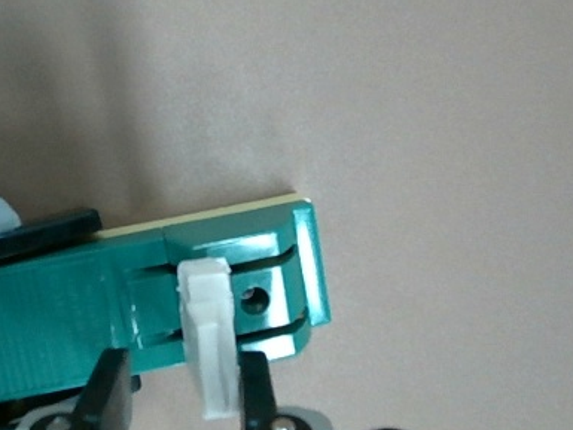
<question>Depth of the load switch @ (64, 310) from the viewer?</question>
<answer>6.9 in</answer>
<question>Depth-wise, the spot at pixel (313, 383) or the spot at pixel (173, 255): which comes first?</question>
<answer>the spot at pixel (173, 255)</answer>
<question>Is the separation between the spot at pixel (465, 246) and the camera under 20 in? Reply YES or NO.</question>
<answer>YES</answer>
